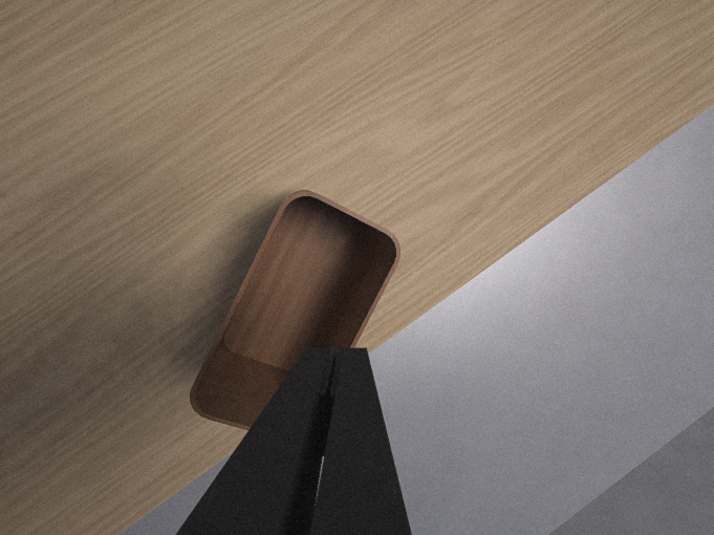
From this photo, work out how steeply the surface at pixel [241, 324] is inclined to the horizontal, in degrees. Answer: 0
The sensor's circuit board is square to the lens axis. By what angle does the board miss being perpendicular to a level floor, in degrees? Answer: 73
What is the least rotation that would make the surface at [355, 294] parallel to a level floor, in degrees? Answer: 90
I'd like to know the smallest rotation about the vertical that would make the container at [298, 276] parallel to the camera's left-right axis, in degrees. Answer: 63
